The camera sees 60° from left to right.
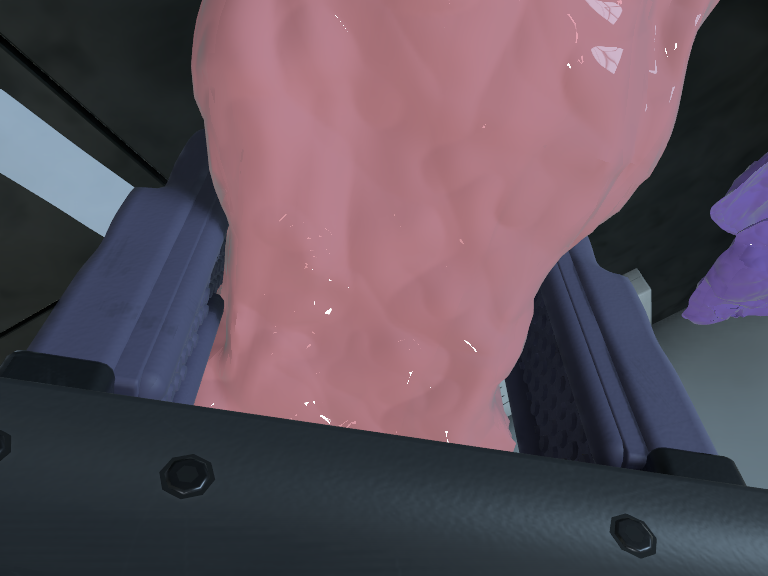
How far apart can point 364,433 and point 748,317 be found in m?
0.618

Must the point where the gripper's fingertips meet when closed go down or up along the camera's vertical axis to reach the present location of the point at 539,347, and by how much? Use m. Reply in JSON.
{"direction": "down", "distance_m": 0.028}

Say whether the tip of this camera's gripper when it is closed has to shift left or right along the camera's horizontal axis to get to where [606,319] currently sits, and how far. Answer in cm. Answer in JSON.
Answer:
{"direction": "right", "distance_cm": 3.9}

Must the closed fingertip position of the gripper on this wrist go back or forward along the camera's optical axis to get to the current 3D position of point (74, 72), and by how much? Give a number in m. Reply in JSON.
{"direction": "forward", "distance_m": 0.083}

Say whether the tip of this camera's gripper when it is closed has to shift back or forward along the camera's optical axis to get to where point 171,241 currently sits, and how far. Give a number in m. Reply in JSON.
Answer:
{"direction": "back", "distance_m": 0.049}

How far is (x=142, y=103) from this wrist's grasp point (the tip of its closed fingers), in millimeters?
147

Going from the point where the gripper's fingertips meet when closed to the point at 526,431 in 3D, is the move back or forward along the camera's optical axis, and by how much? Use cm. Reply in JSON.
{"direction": "back", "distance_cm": 3.2}

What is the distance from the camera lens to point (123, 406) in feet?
0.212

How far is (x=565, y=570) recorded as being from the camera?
6.0cm

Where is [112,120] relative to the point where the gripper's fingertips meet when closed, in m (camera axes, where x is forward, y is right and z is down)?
(0.104, -0.104, -0.048)

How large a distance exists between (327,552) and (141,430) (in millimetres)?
21

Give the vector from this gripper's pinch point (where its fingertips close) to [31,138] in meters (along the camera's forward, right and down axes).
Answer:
(0.098, -0.132, -0.040)

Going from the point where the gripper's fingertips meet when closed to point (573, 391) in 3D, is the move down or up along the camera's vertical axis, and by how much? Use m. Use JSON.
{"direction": "down", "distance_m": 0.032}

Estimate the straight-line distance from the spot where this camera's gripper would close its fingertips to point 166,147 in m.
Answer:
0.157

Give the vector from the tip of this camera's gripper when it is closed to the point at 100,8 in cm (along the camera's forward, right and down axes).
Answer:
(6.8, -9.3, -7.7)

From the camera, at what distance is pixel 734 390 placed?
57.1 centimetres

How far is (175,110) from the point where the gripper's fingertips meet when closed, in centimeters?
14.6

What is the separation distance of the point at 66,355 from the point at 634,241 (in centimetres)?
45.4

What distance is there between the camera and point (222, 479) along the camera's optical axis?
60 millimetres

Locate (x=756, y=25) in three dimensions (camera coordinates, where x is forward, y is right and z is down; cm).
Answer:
(33.6, 18.9, -13.3)
